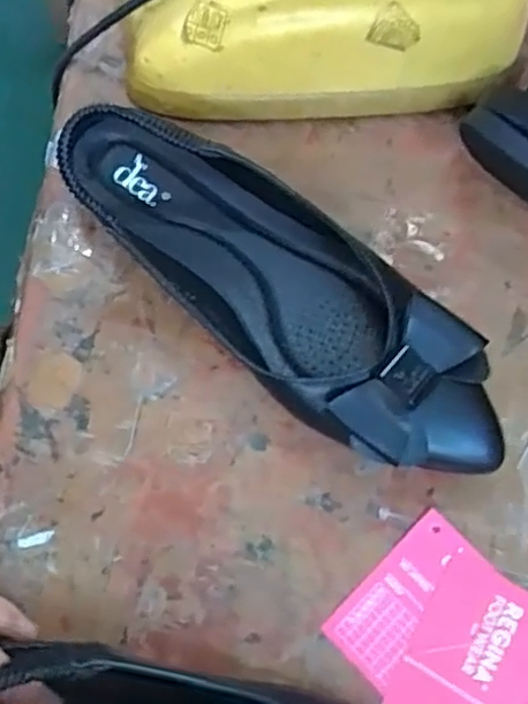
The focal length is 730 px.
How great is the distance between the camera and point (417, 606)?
12.73 inches

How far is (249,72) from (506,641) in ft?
0.972

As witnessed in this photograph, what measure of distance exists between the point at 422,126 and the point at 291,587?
0.256m

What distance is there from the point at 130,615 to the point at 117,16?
30.6 centimetres

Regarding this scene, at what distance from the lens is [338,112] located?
401mm

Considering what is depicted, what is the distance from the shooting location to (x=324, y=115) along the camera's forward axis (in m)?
0.402

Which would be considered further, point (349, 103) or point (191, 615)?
point (349, 103)

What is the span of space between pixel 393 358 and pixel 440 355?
21 millimetres

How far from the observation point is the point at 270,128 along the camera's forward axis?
404 millimetres

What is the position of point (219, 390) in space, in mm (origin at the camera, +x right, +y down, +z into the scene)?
(-22, 18, 355)

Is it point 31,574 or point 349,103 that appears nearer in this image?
point 31,574

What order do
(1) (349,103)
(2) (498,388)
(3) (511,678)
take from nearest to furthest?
(3) (511,678), (2) (498,388), (1) (349,103)

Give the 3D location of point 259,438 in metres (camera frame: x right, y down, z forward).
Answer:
(-0.002, 0.041, 0.348)

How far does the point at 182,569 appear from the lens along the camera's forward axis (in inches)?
12.87

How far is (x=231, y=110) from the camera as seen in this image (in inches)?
15.59

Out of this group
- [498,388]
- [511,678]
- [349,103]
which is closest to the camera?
[511,678]

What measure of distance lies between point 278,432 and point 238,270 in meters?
0.084

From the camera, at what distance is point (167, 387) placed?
1.161 ft

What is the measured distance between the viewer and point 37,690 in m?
0.286

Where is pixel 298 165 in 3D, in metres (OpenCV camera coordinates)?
(0.019, -0.103, 0.400)

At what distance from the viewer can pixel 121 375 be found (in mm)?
355

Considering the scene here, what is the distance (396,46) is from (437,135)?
0.199 feet

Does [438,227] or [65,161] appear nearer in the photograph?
[65,161]
